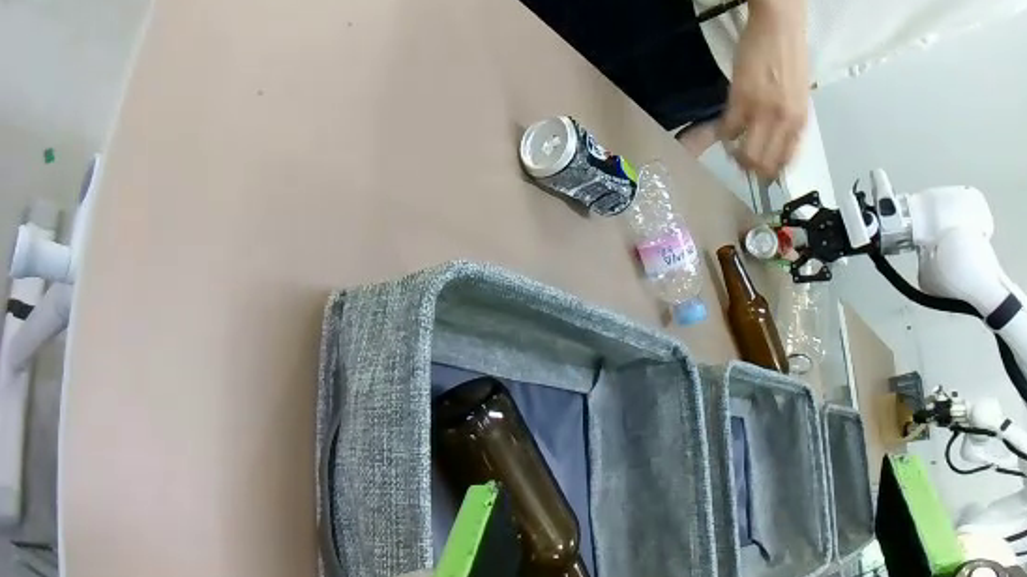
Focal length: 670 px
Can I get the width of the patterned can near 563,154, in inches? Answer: I'd say 2.1 in.
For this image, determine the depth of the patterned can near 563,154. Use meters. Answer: Approximately 0.501 m.
